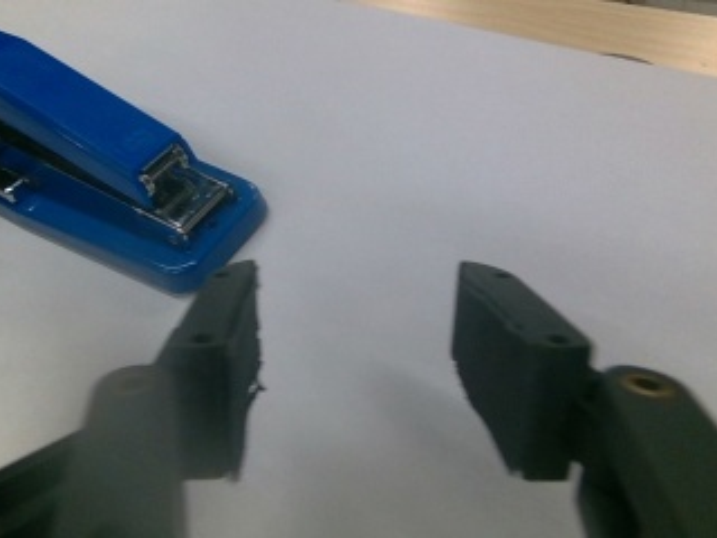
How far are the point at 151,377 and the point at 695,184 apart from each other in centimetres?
18.9

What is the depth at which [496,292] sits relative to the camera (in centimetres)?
8.7

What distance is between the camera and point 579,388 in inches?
2.86

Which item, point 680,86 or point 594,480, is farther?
point 680,86

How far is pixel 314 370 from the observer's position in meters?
0.139

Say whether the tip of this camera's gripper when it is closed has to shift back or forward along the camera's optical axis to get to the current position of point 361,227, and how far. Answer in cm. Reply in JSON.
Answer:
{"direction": "forward", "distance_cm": 6.0}

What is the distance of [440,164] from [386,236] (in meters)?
0.042

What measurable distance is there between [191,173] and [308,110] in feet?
0.239

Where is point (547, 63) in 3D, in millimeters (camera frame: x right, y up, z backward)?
(86, 94, -230)

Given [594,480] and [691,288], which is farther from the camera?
[691,288]

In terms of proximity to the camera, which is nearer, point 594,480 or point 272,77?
point 594,480

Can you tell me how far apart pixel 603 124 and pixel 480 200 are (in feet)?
0.218

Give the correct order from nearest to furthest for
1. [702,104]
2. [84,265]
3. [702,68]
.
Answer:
1. [84,265]
2. [702,104]
3. [702,68]

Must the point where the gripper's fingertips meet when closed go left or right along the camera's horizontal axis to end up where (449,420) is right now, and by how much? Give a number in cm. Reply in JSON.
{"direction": "right", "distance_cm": 2.5}

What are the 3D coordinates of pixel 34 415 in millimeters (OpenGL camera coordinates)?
(-94, -43, -133)

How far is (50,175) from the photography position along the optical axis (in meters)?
0.173

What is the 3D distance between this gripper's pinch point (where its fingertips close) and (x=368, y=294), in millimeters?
43

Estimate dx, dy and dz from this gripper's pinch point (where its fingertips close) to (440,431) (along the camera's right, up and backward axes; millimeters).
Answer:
(23, -36, -15)

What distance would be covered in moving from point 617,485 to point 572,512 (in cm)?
6.2

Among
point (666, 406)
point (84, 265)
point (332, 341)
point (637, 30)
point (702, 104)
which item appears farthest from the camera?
point (637, 30)

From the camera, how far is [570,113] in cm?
20.7

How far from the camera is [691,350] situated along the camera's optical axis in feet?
0.460

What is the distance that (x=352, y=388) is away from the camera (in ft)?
0.446

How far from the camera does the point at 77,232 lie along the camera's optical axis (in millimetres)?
165

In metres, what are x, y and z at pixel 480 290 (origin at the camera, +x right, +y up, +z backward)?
(0.021, -0.004, -0.089)

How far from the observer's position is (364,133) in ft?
0.676

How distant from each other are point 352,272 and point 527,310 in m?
0.085
